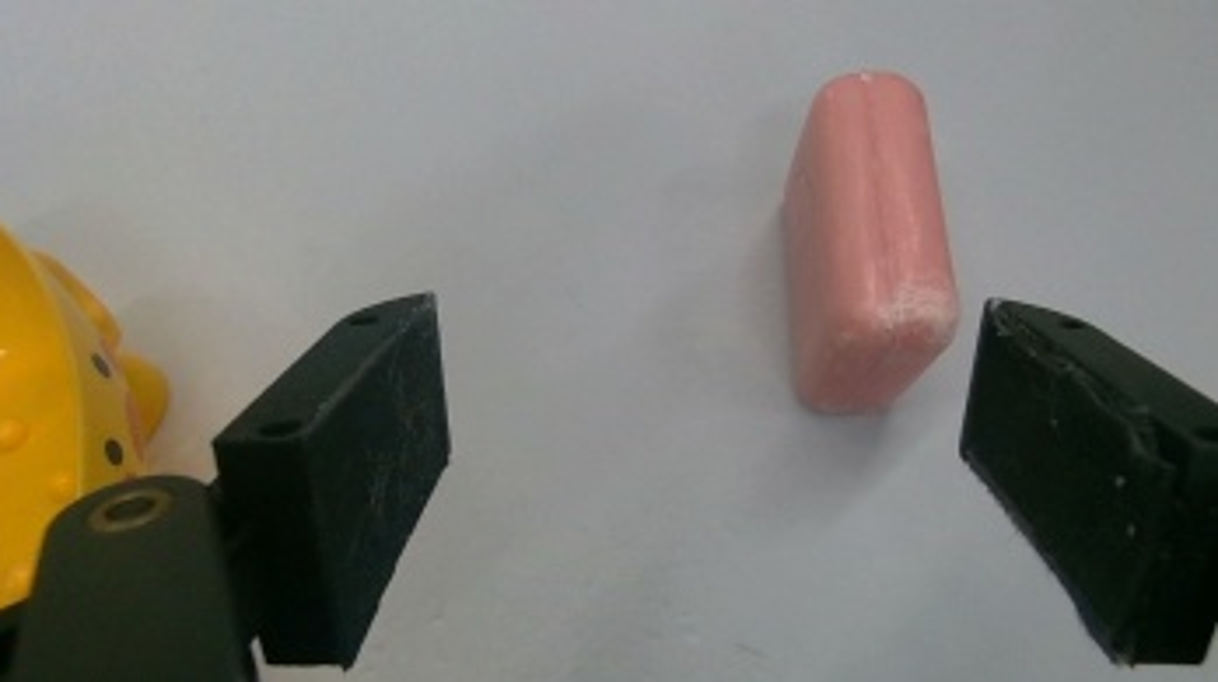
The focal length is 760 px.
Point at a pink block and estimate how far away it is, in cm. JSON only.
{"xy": [866, 243], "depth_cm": 17.2}
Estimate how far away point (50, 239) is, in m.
0.228
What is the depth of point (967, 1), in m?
0.274
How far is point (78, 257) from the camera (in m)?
0.226
